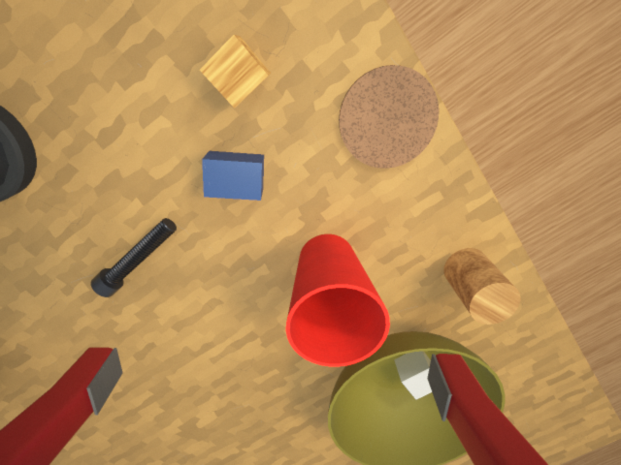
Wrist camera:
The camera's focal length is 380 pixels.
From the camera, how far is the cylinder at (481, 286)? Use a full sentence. The range from the camera to the cylinder at (481, 286) is 330 mm.
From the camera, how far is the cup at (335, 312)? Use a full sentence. The range from the camera to the cup at (335, 312) is 351 mm.
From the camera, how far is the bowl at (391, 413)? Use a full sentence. The range from the camera to the bowl at (391, 413) is 460 mm.
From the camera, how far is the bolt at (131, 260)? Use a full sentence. The range from the camera to the bolt at (131, 260) is 353 mm.
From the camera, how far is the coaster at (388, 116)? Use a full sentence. The range from the camera to the coaster at (388, 116) is 320 mm.
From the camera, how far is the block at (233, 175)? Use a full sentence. The range from the camera to the block at (233, 175) is 311 mm.
